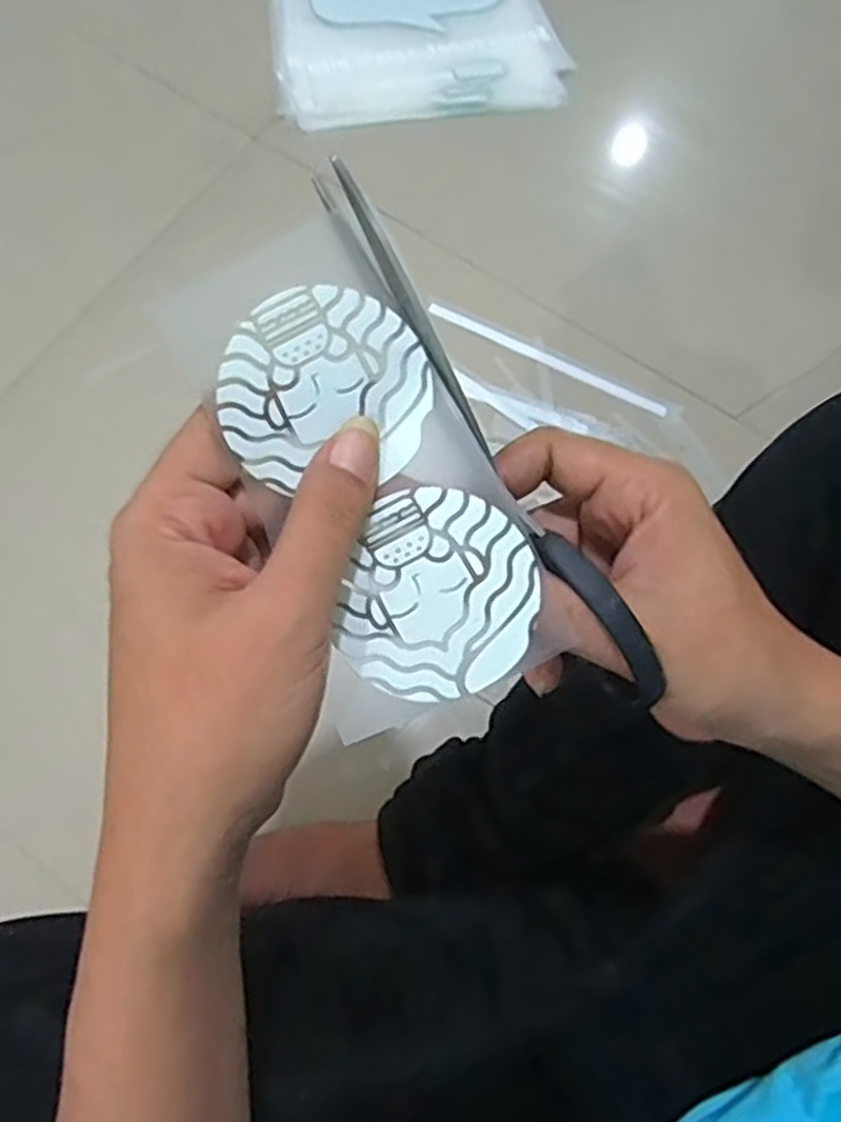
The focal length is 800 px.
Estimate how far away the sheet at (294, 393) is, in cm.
25.6
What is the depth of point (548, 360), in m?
0.709
